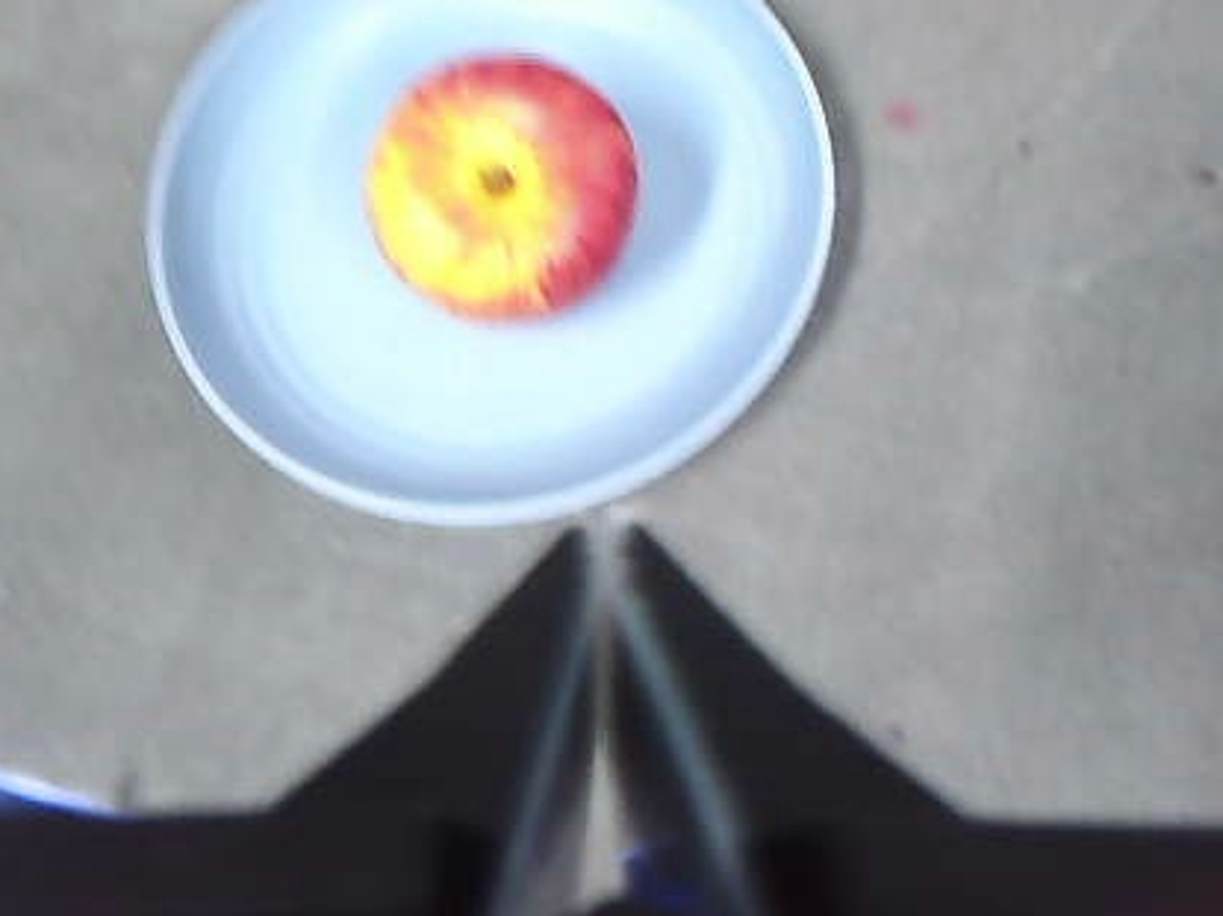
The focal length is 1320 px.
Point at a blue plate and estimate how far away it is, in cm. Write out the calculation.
Pixel: (414, 410)
Opposite edges: (148, 210), (832, 210)
Apparent span = 832 - 148 = 684 px
Actual span ≈ 19.7 cm
Distance from the camera = focal length * actual span / apparent span = 1320 * 19.7 / 684 = 38.0 cm
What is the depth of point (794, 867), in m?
0.063
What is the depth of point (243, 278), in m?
0.397
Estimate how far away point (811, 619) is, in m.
0.360
